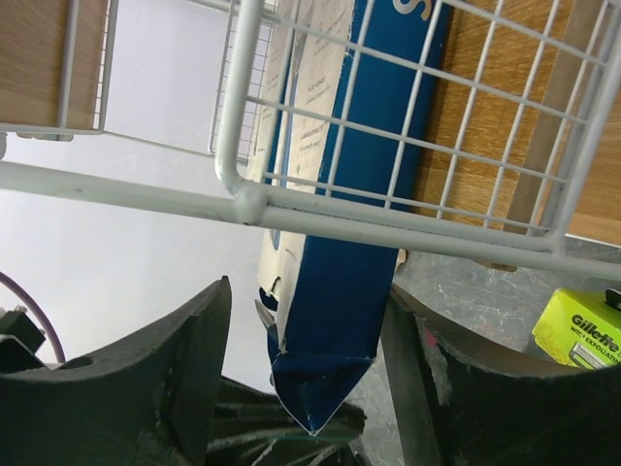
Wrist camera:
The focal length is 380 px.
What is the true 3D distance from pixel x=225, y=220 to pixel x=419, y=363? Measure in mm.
Best guess: 61 mm.
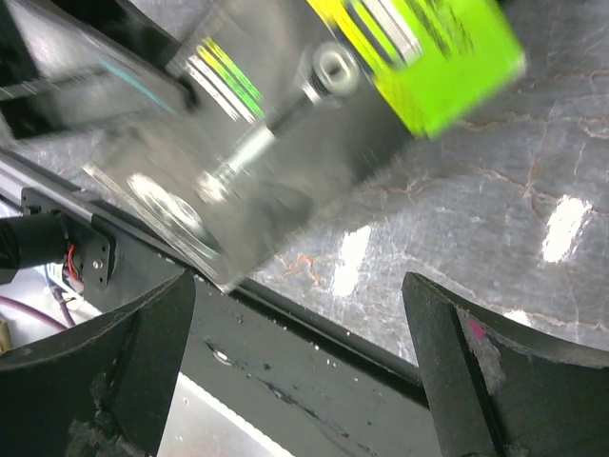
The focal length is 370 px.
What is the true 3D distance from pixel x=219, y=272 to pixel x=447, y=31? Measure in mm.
Best guess: 159 mm.
